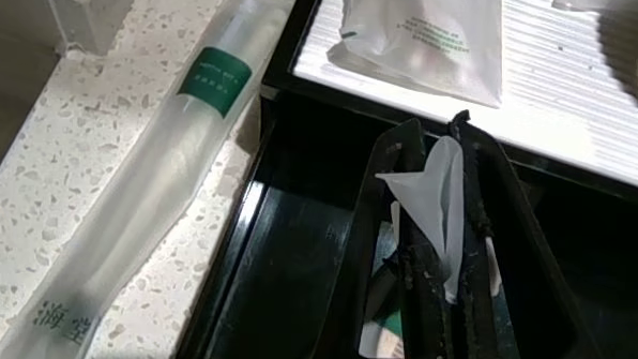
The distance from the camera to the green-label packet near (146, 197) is 28.0 cm.
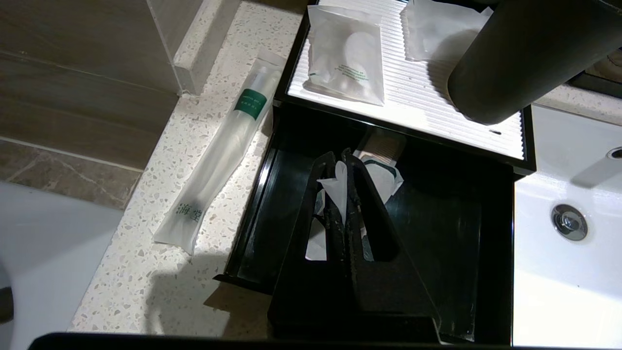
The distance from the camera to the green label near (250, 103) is 30.0 cm.
